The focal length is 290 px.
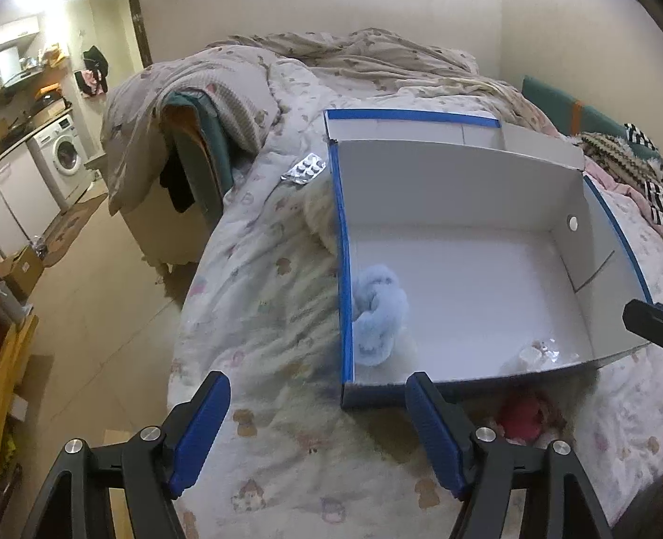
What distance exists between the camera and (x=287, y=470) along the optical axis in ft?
0.655

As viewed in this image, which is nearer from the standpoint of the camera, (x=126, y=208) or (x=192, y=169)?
(x=192, y=169)

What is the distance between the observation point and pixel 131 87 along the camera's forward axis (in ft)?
1.756

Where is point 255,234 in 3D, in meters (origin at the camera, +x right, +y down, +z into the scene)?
(-0.107, -0.050, 0.401)

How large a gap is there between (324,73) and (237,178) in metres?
0.967

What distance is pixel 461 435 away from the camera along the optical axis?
0.069m

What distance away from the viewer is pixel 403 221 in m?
0.359

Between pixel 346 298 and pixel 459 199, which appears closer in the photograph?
pixel 346 298

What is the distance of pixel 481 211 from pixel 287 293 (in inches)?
10.55

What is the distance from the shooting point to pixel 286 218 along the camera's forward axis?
422 mm

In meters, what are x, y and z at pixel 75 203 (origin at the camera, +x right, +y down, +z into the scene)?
(-2.305, -0.677, 1.833)

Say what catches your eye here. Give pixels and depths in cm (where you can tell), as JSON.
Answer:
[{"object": "unmade bed", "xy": [274, 268], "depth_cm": 36.2}, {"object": "washing machine", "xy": [64, 153]}]

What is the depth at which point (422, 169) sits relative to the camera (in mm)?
290

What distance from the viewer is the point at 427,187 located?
31.2 centimetres

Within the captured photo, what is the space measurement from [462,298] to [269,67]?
1034 millimetres

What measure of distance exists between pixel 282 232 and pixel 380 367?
0.787ft

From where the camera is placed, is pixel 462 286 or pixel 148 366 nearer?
pixel 462 286

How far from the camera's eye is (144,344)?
838mm
